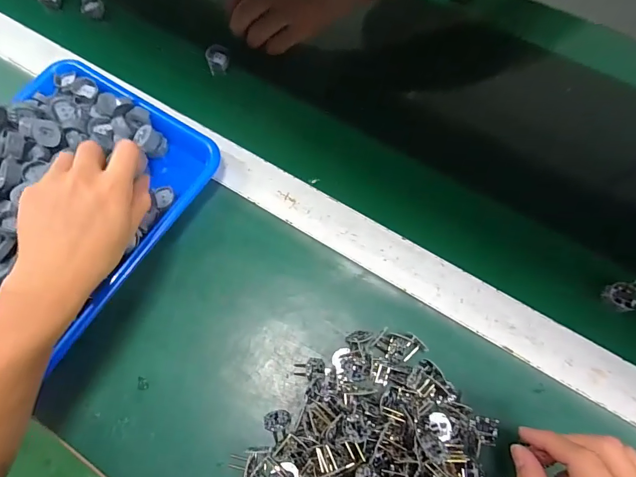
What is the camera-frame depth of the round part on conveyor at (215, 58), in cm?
48.1
